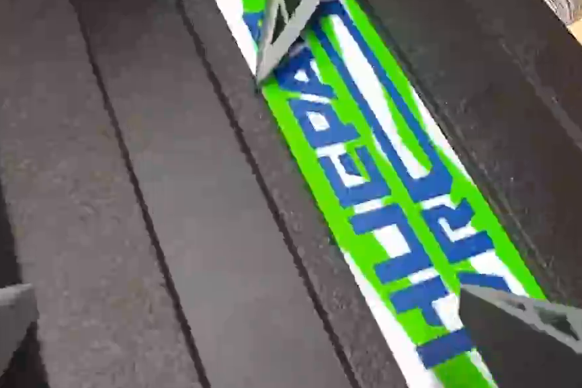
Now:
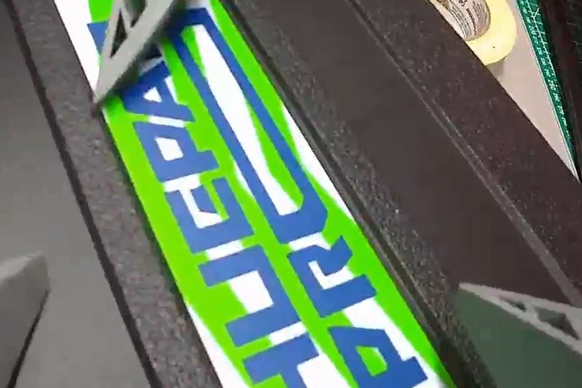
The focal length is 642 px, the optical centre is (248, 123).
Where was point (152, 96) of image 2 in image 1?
[301, 76]
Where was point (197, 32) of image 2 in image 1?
[333, 21]
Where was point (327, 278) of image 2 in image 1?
[454, 232]
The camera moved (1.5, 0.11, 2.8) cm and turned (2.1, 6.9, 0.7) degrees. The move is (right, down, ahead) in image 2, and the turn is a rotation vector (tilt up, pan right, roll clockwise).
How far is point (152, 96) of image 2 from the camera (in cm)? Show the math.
Match in image 1: (301, 76)
Lens distortion: small
Without the rotation = (301, 76) rotated by (-2.1, -6.9, -0.7) degrees = (223, 100)
Shift in x = 223 - 152 = 71 px
Pixels from centre = 223 - 248 = -25 px
Depth = (focal length × move right - pixels from centre × move ahead) / shift = (642 × 1.5 - (-25) × 2.8) / 71 = (963 - (-70)) / 71 = 1033 / 71 = 14.5 cm
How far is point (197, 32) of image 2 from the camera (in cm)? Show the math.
Match in image 1: (333, 21)
Lens distortion: small
Without the rotation = (333, 21) rotated by (-2.1, -6.9, -0.7) degrees = (254, 45)
Shift in x = 254 - 197 = 57 px
Pixels from centre = 254 - 248 = 6 px
Depth = (focal length × move right - pixels from centre × move ahead) / shift = (642 × 1.5 - 6 × 2.8) / 57 = (963 - 16.8) / 57 = 946.2 / 57 = 16.6 cm
